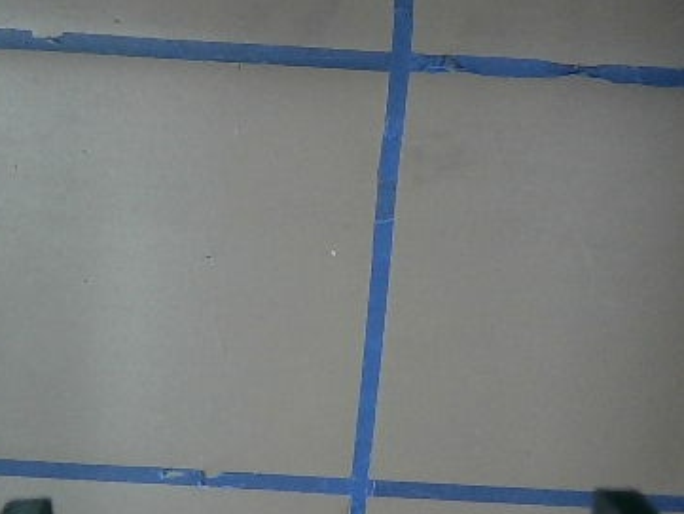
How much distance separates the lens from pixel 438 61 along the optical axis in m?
0.456

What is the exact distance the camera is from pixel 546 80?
1.523 ft

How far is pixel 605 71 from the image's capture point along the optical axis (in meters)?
0.466

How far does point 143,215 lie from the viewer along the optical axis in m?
0.461

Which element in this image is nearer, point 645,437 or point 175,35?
point 175,35

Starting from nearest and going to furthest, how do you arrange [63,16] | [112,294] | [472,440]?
[63,16], [112,294], [472,440]

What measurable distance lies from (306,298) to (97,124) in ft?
0.477

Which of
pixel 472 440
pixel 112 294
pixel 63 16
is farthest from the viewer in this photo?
pixel 472 440

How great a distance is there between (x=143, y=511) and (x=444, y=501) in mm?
171

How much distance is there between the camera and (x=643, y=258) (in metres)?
0.494

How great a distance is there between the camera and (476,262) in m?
0.486

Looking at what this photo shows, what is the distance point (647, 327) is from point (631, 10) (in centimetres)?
17.1

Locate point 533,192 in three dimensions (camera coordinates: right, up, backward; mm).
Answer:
(101, 35, -479)

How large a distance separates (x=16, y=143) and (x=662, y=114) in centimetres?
33.8

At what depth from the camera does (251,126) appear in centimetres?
45.5

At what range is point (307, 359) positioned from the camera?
1.610 ft

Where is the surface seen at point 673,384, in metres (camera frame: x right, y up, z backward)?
(0.182, -0.069, -0.515)

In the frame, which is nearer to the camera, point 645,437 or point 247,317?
point 247,317

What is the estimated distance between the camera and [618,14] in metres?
0.459

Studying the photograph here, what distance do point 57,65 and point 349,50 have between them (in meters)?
0.151

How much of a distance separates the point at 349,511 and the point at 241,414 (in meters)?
0.085

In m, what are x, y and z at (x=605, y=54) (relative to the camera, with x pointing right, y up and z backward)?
(0.135, 0.105, -0.464)

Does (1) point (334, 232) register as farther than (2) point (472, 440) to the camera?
No
